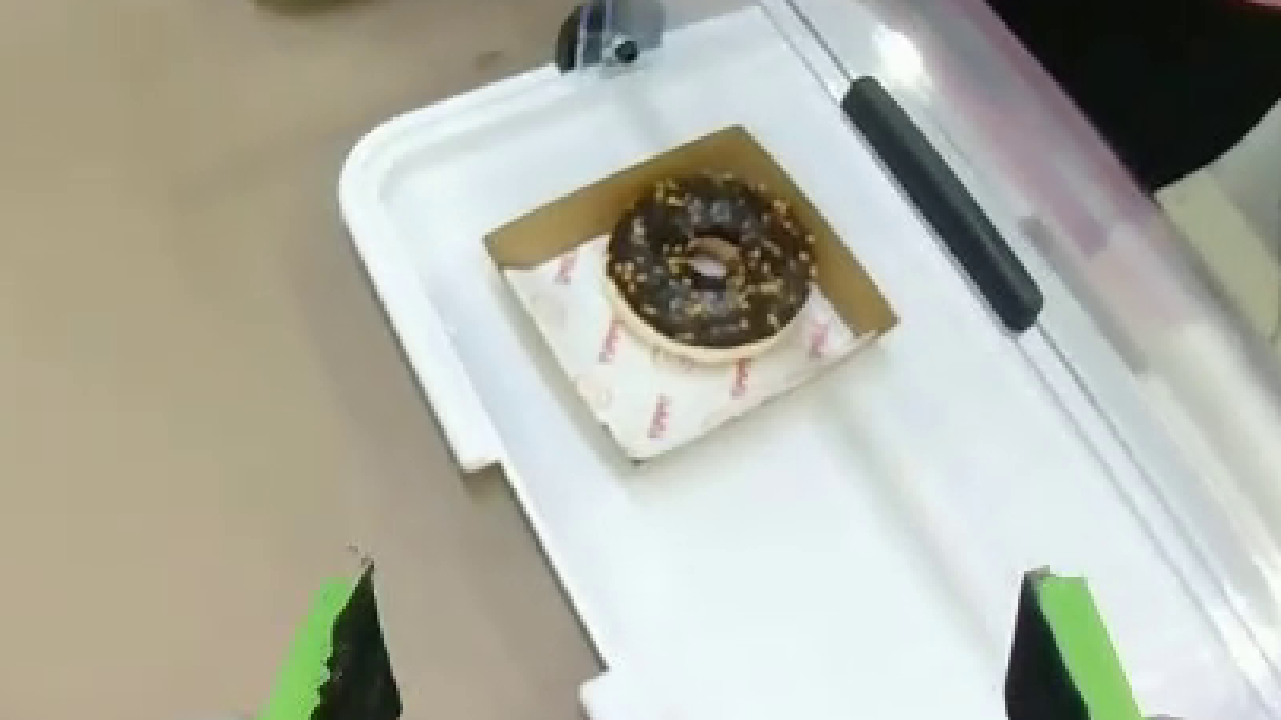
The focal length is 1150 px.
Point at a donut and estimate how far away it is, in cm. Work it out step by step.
Position in the image: (708, 258)
Endpoints: (607, 268), (813, 268)
Span in the image = 813 - 607 = 206 px
Physical span: about 9.3 cm
Distance = focal length * physical span / span in the image = 1150 * 9.3 / 206 = 51.9 cm
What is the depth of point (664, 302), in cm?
50.1
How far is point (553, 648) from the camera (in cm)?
44.5
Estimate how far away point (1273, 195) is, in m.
1.909
